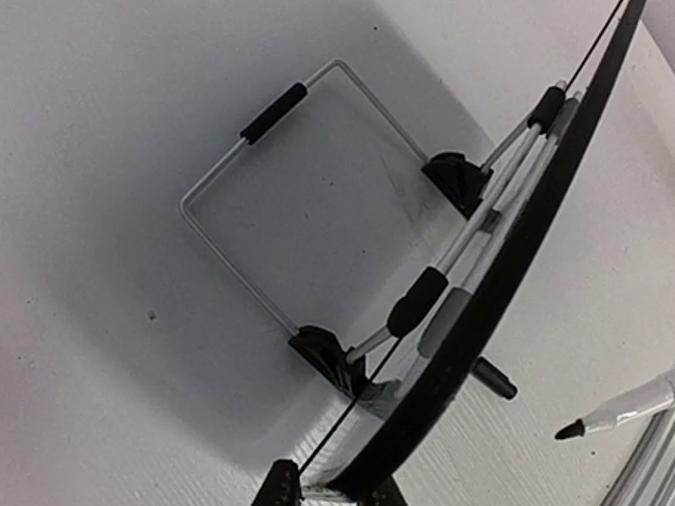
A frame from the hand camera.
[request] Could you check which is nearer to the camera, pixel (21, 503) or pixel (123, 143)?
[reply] pixel (21, 503)
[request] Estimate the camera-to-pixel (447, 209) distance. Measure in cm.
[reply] 35.6
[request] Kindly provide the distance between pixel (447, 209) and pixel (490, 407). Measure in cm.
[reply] 14.4
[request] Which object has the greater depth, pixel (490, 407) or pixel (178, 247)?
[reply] pixel (490, 407)
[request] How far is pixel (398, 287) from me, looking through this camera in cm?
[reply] 32.4
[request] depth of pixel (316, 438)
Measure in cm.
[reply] 27.9
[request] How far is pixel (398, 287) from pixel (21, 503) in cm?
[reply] 25.8
